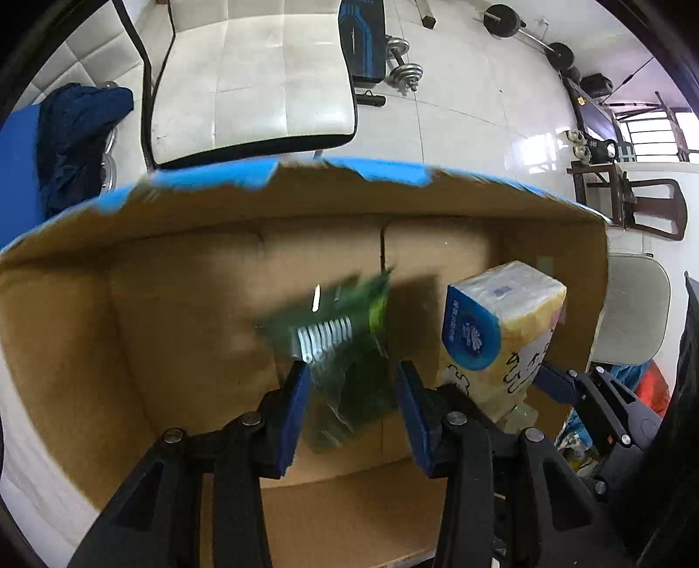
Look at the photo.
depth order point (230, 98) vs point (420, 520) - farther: Point (230, 98)
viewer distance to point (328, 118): 43 cm
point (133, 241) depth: 12 cm
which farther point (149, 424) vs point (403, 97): Point (403, 97)
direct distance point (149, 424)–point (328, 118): 54 cm
